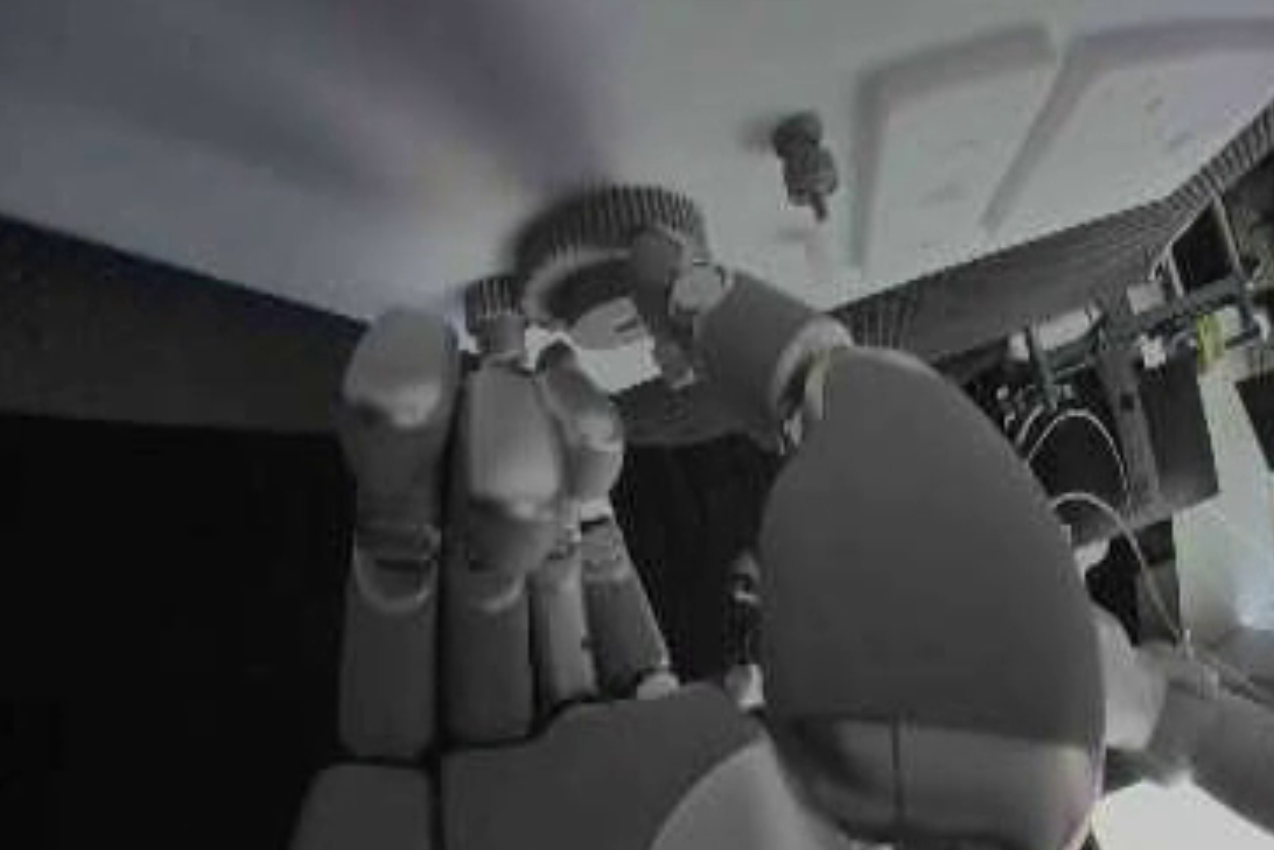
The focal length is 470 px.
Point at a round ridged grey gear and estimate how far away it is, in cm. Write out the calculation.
Position in the image: (572, 260)
Edge pixels: (519, 293), (685, 196)
Apparent size = sqrt((685 - 519)^2 + (293 - 196)^2) = 192 px
Real size: about 5.1 cm
Depth = focal length * real size / apparent size = 470 * 5.1 / 192 = 12.5 cm
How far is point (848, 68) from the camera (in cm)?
9.3
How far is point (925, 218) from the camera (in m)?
0.160
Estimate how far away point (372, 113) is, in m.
0.071
